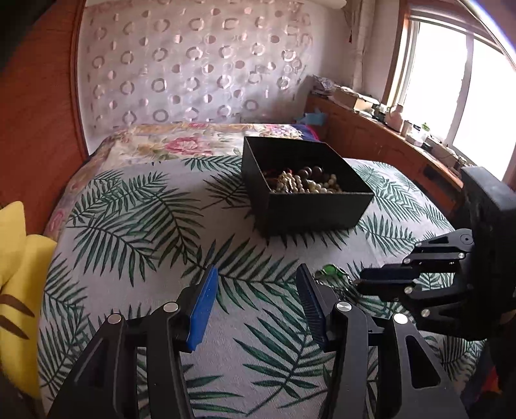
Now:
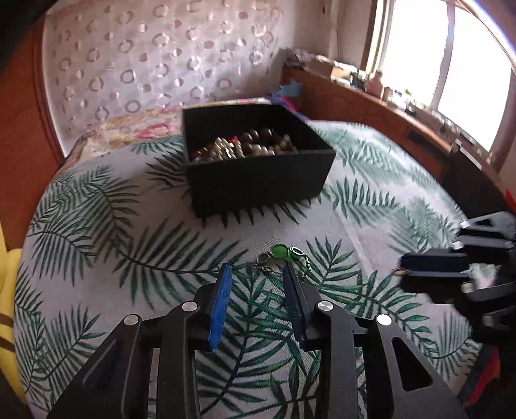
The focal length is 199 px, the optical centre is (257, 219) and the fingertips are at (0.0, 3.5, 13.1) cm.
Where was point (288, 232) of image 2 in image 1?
[333, 255]
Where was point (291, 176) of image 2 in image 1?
[340, 210]
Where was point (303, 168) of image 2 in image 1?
[350, 205]
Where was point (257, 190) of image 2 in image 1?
[313, 219]
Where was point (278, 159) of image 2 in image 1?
[333, 196]
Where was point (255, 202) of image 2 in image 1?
[308, 229]
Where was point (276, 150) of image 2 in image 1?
[326, 187]
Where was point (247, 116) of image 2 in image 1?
[302, 153]
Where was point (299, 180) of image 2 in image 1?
[345, 214]
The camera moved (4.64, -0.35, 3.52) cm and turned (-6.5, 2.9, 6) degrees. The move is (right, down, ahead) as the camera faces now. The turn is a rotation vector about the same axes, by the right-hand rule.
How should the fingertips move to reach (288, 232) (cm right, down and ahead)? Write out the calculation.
In image 1: (333, 255)
Lens distortion: too large to triangulate
Estimated depth ≈ 16.7 cm
Right of the camera = (x - centre x) * depth / focal length = (288 - 257) * 16.7 / 199 = 2.6 cm
Down from the camera = (y - centre y) * depth / focal length = (232 - 219) * 16.7 / 199 = 1.1 cm
Offset = (right, down, depth) - fingertips = (2.6, 1.1, 16.7) - (0.0, 3.5, 13.1) = (2.6, -2.4, 3.6) cm
Between the fingers? no
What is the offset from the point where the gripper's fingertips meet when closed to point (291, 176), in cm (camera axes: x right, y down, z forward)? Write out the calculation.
In image 1: (340, 210)
Lens distortion: too large to triangulate
Estimated depth ≈ 16.3 cm
Right of the camera ≈ 2.9 cm
Down from the camera ≈ -3.7 cm
Offset = (right, down, depth) - fingertips = (2.9, -3.7, 16.3) - (0.0, 3.5, 13.1) = (2.9, -7.2, 3.2) cm
Between the fingers? no
